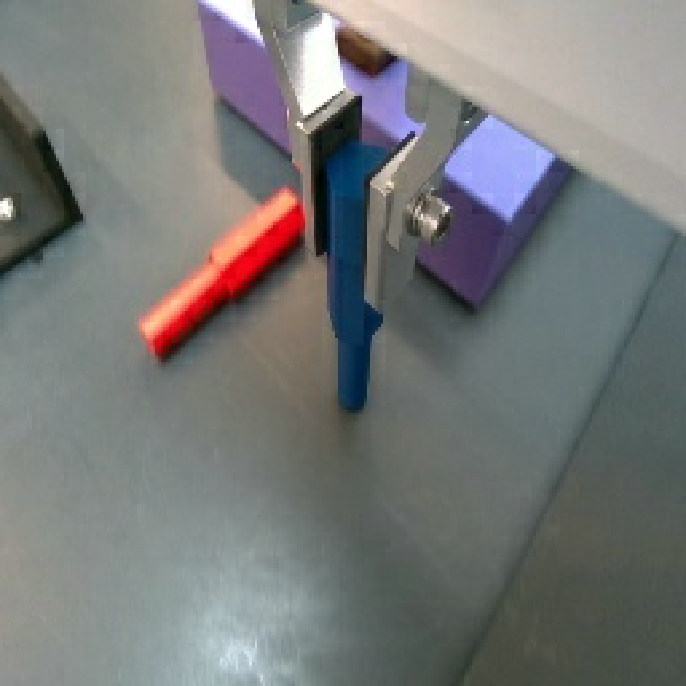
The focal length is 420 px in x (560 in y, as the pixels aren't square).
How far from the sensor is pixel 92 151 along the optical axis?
284 mm

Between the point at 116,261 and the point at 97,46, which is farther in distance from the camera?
the point at 97,46

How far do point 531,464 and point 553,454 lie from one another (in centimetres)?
1.3

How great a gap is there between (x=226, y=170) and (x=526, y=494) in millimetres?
231

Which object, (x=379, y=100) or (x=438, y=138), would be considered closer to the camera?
(x=438, y=138)

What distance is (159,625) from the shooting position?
163 mm

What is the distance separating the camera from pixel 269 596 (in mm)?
169

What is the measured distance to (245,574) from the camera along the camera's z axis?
172mm

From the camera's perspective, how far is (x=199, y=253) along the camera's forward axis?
24.7 centimetres

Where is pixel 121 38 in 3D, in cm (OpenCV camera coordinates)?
(-17.9, -19.1, 34.7)

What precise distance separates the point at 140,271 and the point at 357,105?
6.24 inches

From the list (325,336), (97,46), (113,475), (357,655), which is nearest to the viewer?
(357,655)

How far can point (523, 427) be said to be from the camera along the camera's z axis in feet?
0.674

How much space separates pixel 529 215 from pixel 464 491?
11.6 cm

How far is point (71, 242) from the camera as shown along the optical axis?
0.813ft

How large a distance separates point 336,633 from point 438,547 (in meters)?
0.051

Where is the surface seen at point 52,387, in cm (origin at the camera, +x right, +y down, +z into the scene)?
(-14.1, 1.7, 20.6)

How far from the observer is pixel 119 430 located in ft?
0.648

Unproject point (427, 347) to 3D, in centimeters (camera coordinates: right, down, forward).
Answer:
(4.9, 0.2, 22.4)

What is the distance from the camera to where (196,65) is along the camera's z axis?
33.3 centimetres

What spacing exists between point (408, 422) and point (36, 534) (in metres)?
0.169

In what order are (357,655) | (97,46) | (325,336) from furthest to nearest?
(97,46) > (325,336) > (357,655)

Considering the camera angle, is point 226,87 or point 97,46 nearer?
point 226,87
